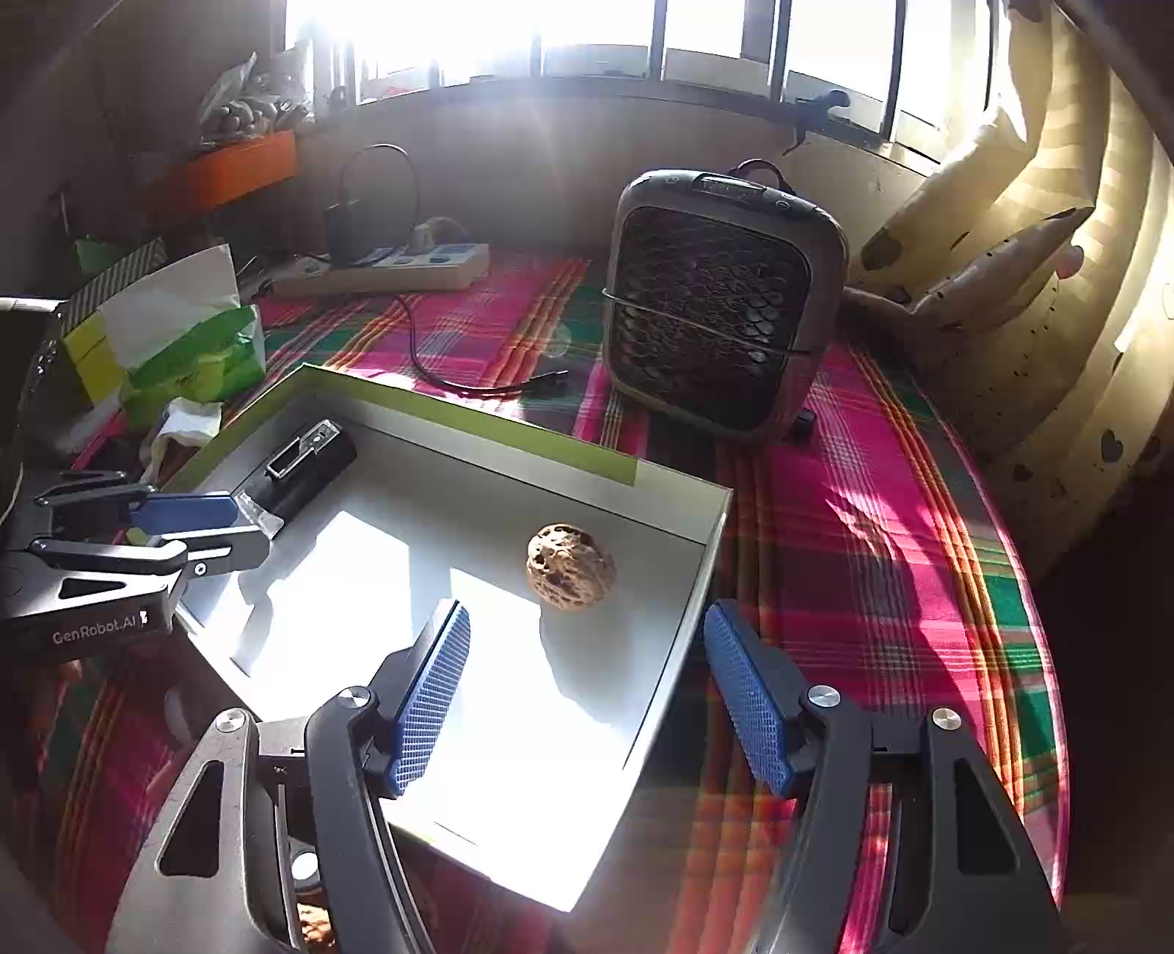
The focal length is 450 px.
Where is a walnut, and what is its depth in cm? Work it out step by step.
Position in the image: (569, 568)
Edges: (536, 534), (598, 601)
Size in the image = √((598 − 536)² + (601 − 534)²) = 91 px
True size ≈ 3.2 cm
Depth = focal length × true size ÷ size in the image = 450 × 3.2 ÷ 91 = 15.8 cm
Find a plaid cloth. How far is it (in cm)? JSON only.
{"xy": [870, 558], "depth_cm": 18.8}
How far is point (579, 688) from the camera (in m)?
0.145
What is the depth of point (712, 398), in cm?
21.7
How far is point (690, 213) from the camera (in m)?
0.169
